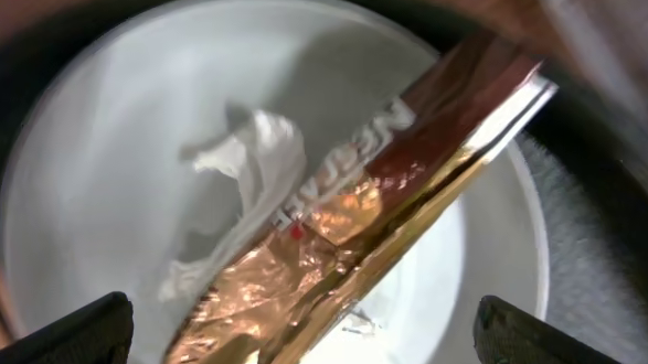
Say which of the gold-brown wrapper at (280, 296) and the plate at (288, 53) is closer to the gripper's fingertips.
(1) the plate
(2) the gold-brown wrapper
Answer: 2
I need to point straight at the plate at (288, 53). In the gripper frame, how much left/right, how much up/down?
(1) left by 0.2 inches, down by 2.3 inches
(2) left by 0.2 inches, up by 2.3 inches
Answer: 2
